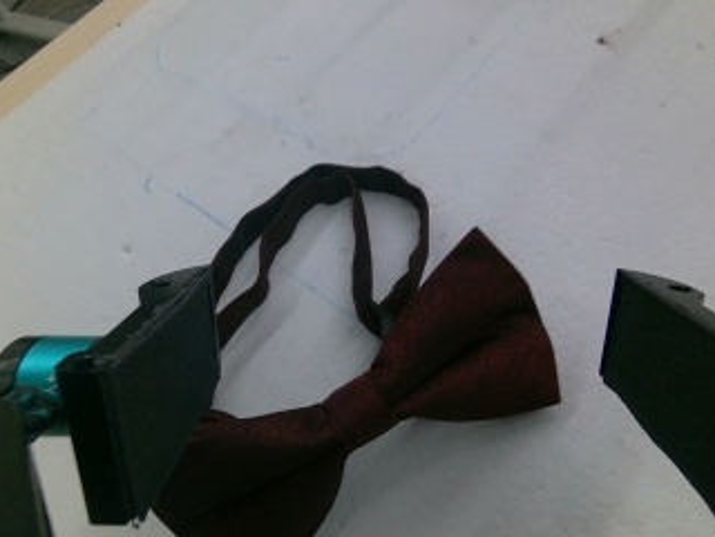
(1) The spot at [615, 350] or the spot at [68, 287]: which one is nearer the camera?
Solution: the spot at [615, 350]
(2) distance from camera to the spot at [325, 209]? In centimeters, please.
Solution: 20.2 cm
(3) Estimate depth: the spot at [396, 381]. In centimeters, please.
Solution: 13.4 cm
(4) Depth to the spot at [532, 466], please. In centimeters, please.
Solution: 14.5 cm
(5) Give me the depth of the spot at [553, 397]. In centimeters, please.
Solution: 14.5 cm
